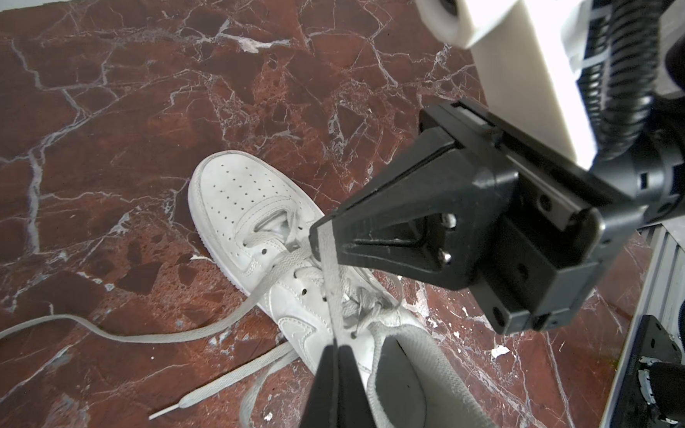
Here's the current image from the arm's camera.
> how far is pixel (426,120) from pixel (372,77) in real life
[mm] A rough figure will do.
267
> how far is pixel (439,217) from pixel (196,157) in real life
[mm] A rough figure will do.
238
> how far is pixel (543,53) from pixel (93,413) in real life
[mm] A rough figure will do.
308
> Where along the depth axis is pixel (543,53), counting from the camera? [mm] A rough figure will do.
77
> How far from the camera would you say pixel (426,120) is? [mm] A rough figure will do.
141
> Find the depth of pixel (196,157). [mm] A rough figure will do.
254
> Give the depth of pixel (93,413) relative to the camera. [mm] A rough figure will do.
179
